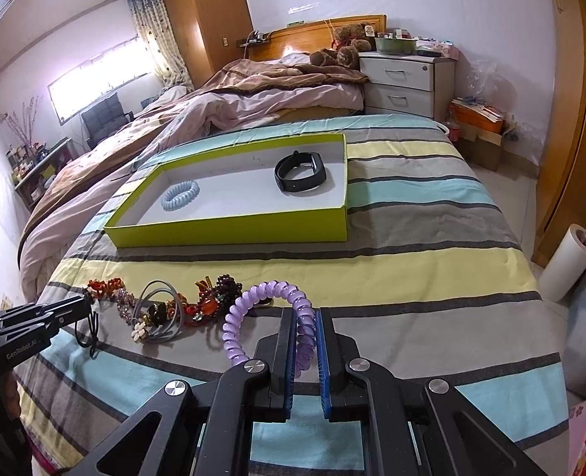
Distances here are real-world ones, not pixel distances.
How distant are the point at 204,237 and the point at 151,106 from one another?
276.0cm

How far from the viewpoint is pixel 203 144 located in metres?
0.446

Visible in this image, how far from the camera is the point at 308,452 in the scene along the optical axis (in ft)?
0.319

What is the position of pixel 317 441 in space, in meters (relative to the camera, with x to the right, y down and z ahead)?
(0.012, 0.105, 0.101)

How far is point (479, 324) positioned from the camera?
0.410ft

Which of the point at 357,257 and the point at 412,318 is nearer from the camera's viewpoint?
the point at 412,318

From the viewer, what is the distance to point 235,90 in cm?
93.3

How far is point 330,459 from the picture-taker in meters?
0.092

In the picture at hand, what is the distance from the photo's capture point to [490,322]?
12.3 cm

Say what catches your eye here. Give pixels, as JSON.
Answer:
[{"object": "purple spiral hair tie", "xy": [264, 301]}]

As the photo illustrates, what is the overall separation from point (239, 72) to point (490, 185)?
191.0 centimetres

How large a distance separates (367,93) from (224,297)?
1.343 m

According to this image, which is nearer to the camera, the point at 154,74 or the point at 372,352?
the point at 372,352

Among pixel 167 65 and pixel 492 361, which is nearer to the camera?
pixel 492 361

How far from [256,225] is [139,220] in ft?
0.675

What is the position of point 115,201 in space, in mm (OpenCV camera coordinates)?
(-319, -71, 378)

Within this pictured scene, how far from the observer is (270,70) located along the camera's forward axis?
127.1 cm

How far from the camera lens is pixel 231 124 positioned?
2.944ft
